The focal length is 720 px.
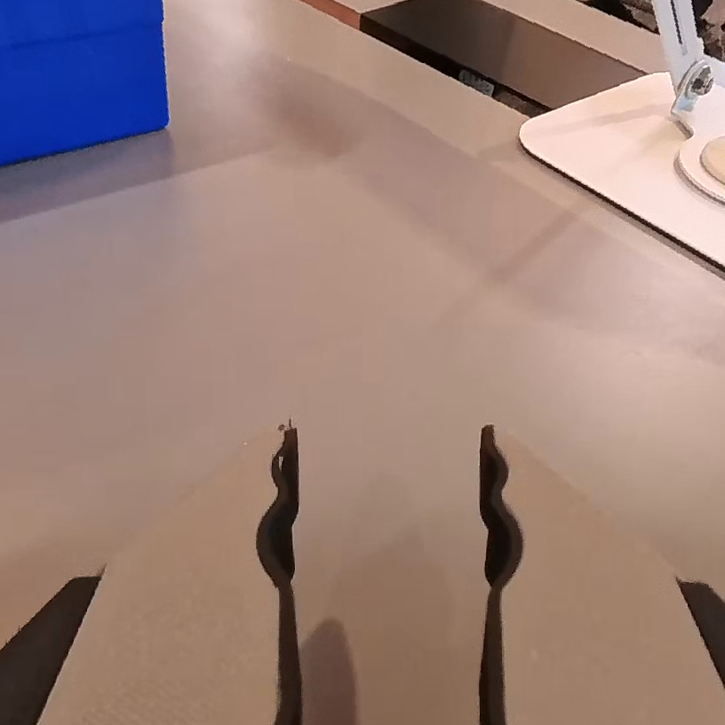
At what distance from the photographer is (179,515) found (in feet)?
0.343

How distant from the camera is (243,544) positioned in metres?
0.098

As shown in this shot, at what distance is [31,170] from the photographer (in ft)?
1.253

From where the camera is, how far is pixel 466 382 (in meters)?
0.283

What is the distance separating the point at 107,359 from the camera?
0.284 metres

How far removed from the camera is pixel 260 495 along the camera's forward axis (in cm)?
10.9

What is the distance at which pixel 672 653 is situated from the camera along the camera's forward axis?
0.076 m

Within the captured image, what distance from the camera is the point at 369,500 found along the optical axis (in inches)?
9.35

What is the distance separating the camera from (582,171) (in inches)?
15.87
